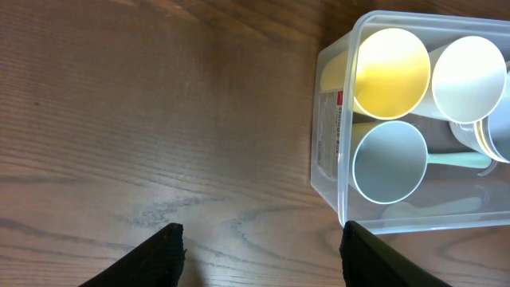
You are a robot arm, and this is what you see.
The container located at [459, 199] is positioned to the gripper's right.
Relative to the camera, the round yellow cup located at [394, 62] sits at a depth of 0.250 metres.
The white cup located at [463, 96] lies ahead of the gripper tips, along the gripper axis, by 0.170 metres.
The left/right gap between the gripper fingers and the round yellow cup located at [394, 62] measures 0.133 metres to the right.
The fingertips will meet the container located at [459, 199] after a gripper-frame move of 0.283 metres to the right, 0.156 metres down and 0.218 metres forward.
